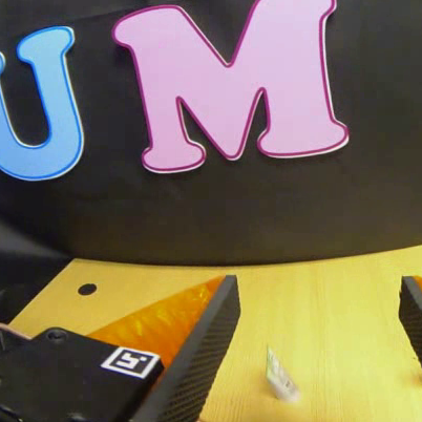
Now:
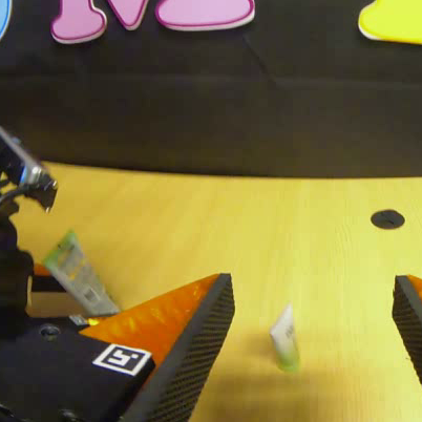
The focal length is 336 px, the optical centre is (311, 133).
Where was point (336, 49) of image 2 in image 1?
[408, 152]
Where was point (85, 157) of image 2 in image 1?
[179, 259]
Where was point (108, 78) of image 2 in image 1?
[207, 196]
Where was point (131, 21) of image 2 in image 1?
[233, 153]
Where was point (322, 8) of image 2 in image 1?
[398, 122]
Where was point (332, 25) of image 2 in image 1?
[405, 133]
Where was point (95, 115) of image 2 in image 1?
[192, 227]
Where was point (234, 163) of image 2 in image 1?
[329, 250]
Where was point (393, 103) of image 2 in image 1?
out of view
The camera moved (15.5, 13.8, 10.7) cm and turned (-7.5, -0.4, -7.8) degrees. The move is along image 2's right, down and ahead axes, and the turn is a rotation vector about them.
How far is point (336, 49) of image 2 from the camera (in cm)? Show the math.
In image 1: (408, 152)
Lens distortion: too large to triangulate
Depth by eye: about 50.6 cm
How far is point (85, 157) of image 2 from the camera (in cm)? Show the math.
In image 1: (179, 259)
Lens distortion: too large to triangulate
Depth by eye: about 61.0 cm
